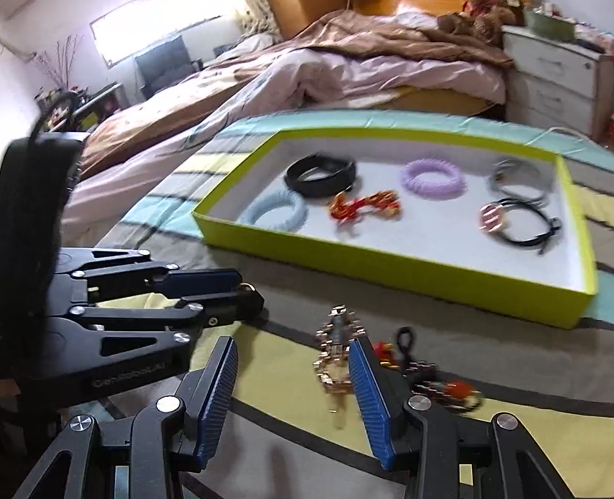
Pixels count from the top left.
Prompt: Not the pixel distance, the real one: how far is the spot at (536, 149) from the spot at (344, 338)?
A: 0.137 metres B: 0.224 metres
Response: B

Prompt: Distance of the spot at (344, 338) from the lens?
A: 0.088 metres B: 0.160 metres
Response: B

Prompt: Find the real distance, not the image one, between the spot at (385, 57) and the spot at (480, 287).
A: 0.932 metres B: 1.637 metres C: 2.876 metres D: 0.531 metres
Response: A

Prompt: distance camera the spot at (70, 213)
A: 0.563 metres B: 0.397 metres
Response: A

